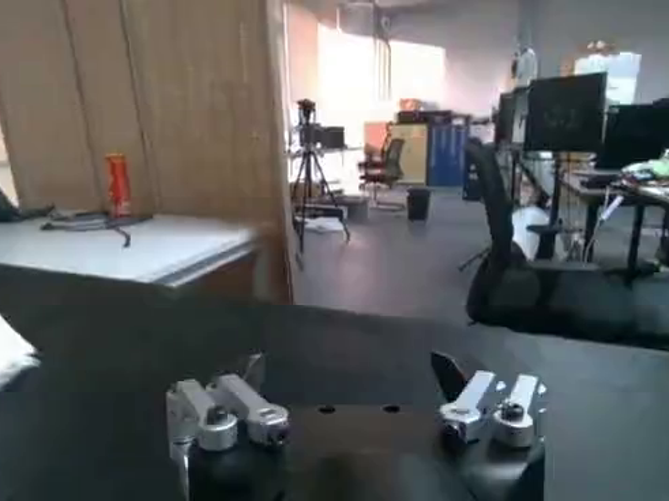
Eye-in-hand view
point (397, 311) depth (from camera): 2.94 m
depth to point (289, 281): 1.32 m
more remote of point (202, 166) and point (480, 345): point (202, 166)
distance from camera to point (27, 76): 1.74 m
